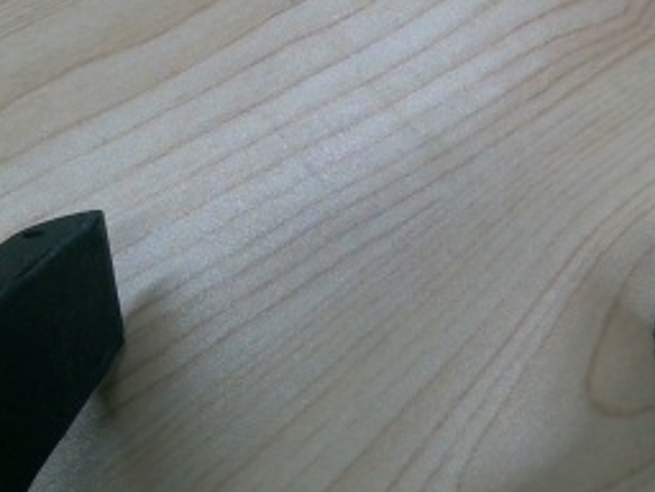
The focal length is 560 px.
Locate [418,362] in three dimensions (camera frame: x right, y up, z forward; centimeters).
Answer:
(1.5, -2.0, 9.3)

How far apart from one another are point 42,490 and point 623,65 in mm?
135

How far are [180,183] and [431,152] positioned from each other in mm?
49

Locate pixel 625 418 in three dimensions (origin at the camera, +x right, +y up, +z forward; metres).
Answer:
(0.049, -0.029, 0.089)

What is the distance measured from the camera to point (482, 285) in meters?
0.10

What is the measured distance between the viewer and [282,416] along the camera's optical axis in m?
0.09

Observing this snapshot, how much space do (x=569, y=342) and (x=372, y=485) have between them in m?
0.04

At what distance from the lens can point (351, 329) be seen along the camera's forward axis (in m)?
0.10

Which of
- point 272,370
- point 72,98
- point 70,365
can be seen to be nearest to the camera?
point 70,365

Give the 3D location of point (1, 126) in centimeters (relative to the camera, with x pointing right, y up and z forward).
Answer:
(-6.5, 2.4, 11.2)

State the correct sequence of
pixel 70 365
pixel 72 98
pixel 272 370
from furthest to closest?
1. pixel 72 98
2. pixel 272 370
3. pixel 70 365

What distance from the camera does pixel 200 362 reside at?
0.09m

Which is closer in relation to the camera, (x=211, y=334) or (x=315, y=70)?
(x=211, y=334)

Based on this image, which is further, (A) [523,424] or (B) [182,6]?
(B) [182,6]

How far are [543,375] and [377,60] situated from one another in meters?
0.07

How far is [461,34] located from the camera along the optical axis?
11.9 cm

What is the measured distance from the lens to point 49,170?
10.8 cm

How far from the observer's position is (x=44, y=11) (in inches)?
4.84

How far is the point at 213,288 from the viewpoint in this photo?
0.323 ft

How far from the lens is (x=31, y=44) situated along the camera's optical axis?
119mm

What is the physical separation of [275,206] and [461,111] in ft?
0.14
